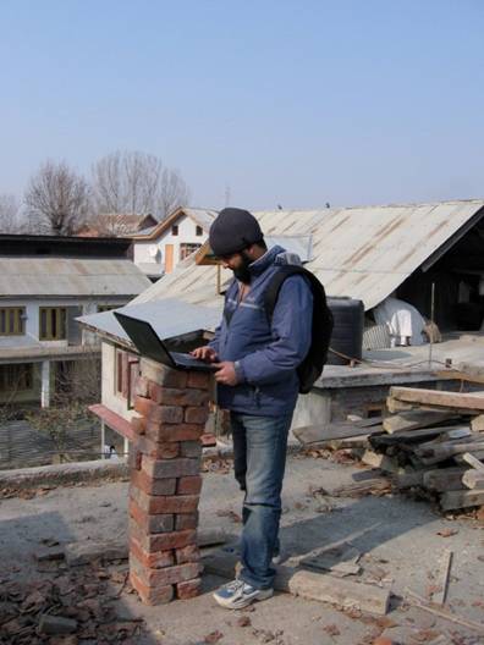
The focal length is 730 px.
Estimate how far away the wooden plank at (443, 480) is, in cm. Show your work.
Opposite edges: (422, 483), (462, 478)
True span ~ 31.1 cm
Span in the image = sqrt((462 - 422)**2 + (483 - 478)**2) = 40 px
Depth = focal length * true span / span in the image = 730 * 31.1 / 40 = 567.6 cm
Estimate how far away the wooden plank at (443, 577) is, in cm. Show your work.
Opposite edges: (449, 549), (439, 605)
True span ~ 34.9 cm
Span in the image = sqrt((449 - 439)**2 + (605 - 549)**2) = 57 px
Depth = focal length * true span / span in the image = 730 * 34.9 / 57 = 447.0 cm
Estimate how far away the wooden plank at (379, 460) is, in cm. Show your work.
Opposite edges: (362, 456), (403, 470)
True span ~ 38.6 cm
Span in the image = sqrt((403 - 362)**2 + (470 - 456)**2) = 43 px
Depth = focal length * true span / span in the image = 730 * 38.6 / 43 = 655.3 cm
